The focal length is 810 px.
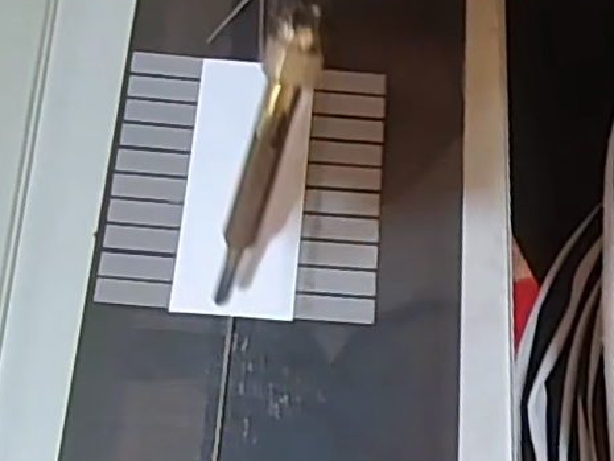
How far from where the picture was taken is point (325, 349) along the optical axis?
0.227m

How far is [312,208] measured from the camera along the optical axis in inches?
9.45

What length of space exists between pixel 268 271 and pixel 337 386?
3.8 centimetres

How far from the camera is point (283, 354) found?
22.7 centimetres

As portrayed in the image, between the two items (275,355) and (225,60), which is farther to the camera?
(225,60)

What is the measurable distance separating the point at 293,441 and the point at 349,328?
0.034 meters

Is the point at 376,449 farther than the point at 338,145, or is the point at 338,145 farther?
the point at 338,145

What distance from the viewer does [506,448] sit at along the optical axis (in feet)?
0.742

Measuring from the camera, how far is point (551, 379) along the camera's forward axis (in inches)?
15.07

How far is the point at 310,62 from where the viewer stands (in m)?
0.181

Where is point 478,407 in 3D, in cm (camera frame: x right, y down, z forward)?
(4.8, 5.0, 23.0)

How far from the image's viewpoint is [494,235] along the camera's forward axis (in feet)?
0.786

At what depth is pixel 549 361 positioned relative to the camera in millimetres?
386

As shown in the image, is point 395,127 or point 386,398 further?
point 395,127

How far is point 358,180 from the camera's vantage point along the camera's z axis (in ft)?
0.796

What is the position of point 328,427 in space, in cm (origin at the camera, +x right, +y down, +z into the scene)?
(0.6, 5.4, 22.3)

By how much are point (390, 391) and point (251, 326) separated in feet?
0.139

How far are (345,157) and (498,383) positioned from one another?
0.259 ft

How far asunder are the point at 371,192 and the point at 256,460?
0.083 meters

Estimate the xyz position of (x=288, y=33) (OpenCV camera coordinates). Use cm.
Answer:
(-0.4, -4.3, 17.8)

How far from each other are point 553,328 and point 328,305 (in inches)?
7.72
